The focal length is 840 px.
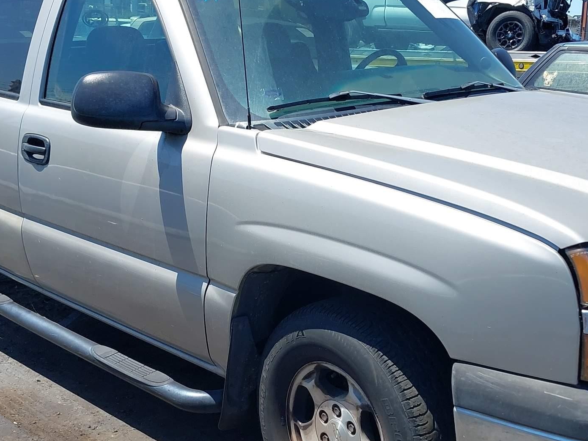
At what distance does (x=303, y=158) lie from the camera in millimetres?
2685

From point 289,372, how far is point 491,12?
1496 cm

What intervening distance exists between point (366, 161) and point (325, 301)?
0.50 m

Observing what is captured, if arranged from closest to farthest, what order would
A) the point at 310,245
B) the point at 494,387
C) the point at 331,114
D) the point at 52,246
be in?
the point at 494,387 < the point at 310,245 < the point at 331,114 < the point at 52,246

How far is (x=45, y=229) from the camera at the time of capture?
3.77 metres

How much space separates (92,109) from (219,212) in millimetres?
574

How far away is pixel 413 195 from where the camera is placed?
238 cm

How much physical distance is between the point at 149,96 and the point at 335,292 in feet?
3.10

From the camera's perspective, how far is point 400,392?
2409 millimetres

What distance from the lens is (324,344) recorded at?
262 cm

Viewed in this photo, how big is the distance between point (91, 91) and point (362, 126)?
95cm

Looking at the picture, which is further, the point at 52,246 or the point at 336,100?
the point at 52,246

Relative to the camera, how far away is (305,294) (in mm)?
3043

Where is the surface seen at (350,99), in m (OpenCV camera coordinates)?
(0.22, -0.46, 3.21)

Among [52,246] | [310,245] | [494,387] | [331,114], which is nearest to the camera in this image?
[494,387]

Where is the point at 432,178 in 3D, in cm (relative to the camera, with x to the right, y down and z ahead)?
(40, -12, 238)

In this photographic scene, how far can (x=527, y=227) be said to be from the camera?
2.15 m

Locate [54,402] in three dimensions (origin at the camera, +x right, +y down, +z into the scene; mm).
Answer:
(-1136, 868, 4099)

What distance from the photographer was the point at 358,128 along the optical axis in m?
2.86

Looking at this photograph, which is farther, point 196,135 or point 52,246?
point 52,246

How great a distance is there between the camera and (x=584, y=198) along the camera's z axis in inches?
87.8

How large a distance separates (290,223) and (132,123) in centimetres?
74

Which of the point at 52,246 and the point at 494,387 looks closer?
the point at 494,387
